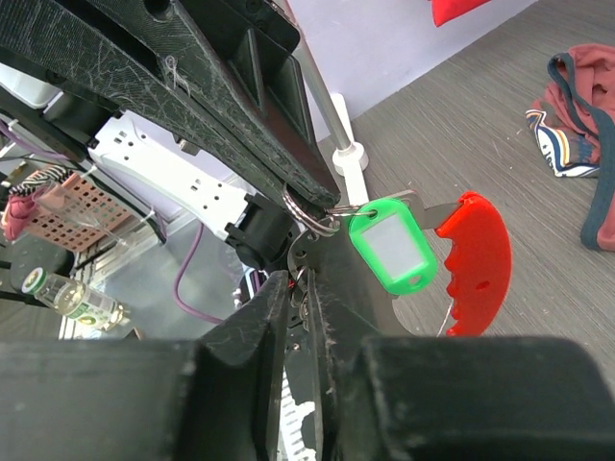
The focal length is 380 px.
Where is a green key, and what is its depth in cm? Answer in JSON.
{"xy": [387, 237], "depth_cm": 14.0}
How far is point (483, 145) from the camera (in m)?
0.550
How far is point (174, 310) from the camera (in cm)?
67.0
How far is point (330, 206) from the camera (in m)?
0.126
